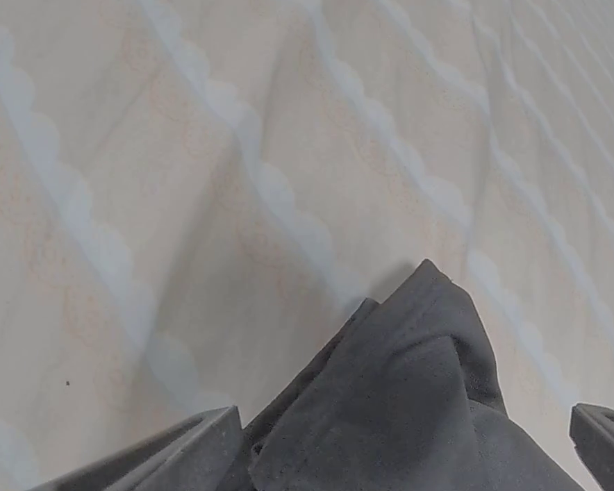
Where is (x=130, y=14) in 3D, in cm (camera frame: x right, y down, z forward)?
(-9.3, -11.1, 15.7)

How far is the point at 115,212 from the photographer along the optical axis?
0.14 meters

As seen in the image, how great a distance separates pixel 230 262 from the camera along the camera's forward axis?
15.0cm

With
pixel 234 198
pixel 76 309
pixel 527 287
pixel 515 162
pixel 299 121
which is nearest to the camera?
pixel 76 309

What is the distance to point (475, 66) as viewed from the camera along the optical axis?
0.23 meters

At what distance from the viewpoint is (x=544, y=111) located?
0.823 feet

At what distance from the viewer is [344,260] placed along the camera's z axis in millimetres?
165

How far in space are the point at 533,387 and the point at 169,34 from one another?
283 mm

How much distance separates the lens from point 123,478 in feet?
0.20

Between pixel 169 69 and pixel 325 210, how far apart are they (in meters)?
0.10

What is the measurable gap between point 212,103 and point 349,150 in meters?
0.07

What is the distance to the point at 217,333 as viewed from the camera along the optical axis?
0.14 meters

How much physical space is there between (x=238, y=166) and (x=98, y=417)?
0.367ft

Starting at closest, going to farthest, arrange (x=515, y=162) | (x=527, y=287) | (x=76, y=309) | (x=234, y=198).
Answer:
1. (x=76, y=309)
2. (x=234, y=198)
3. (x=527, y=287)
4. (x=515, y=162)

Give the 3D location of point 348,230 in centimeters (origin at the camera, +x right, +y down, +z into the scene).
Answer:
(1.9, -0.7, 17.0)

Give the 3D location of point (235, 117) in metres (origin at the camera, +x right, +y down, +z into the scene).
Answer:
(-0.033, -0.056, 0.157)

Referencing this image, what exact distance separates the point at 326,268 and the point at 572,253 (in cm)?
19.6

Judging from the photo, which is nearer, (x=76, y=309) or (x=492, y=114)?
(x=76, y=309)

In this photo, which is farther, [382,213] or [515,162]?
[515,162]

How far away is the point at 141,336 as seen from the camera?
0.13 m

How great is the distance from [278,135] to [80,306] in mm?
111

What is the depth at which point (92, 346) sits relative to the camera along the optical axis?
0.417 ft

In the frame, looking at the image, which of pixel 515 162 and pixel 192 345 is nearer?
pixel 192 345
